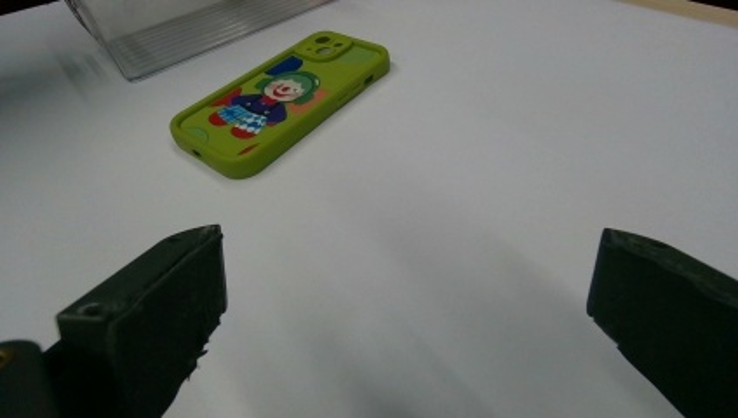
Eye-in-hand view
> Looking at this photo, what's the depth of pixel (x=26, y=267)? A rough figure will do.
About 188 mm from the camera.
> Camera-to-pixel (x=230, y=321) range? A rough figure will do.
The depth is 160 mm.
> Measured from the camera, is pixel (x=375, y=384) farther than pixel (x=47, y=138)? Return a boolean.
false
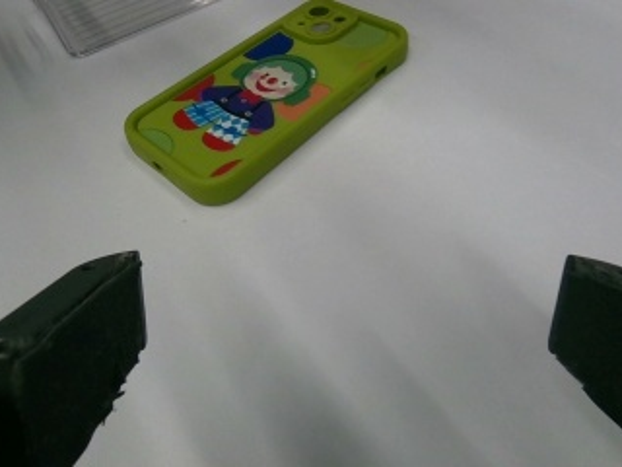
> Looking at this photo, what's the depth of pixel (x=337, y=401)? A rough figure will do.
About 136 mm from the camera.
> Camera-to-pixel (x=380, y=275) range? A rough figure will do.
The depth is 161 mm.
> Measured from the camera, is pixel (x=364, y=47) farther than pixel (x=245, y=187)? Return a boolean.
true
